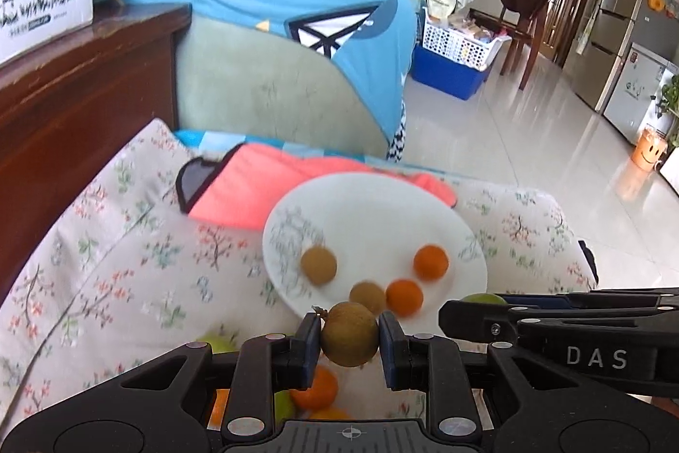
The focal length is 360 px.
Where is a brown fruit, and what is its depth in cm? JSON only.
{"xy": [318, 263], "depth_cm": 28.1}
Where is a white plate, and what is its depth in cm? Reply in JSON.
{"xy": [375, 221], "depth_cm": 35.8}
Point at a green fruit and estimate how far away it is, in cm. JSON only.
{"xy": [283, 405], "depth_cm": 19.8}
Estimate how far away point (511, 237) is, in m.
0.401
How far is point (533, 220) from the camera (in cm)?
43.3
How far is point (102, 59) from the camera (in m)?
0.250
